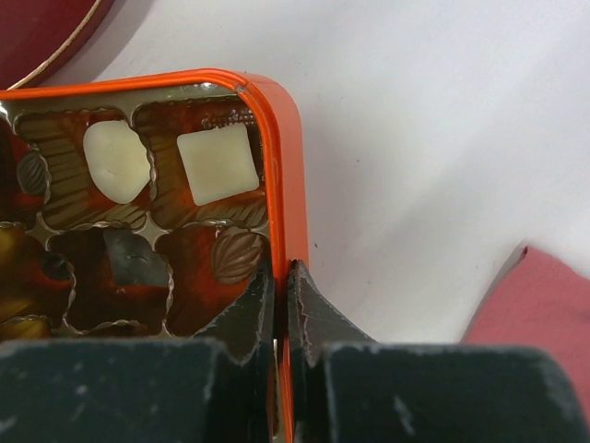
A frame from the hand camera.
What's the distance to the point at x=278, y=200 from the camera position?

The distance between the lens and the point at x=278, y=200 is 12.0 centimetres.

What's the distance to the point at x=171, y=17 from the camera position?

The distance between the lens and the point at x=171, y=17 is 22.8 centimetres.

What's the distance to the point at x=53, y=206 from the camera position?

The distance between the lens and the point at x=53, y=206 is 17.4 centimetres.

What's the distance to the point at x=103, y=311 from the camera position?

The distance between the lens and the point at x=103, y=311 is 19.0 centimetres.

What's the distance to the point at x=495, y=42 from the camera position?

The distance between the lens and the point at x=495, y=42 is 23.8 centimetres.

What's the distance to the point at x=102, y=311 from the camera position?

The distance between the lens and the point at x=102, y=311 is 19.0 centimetres.

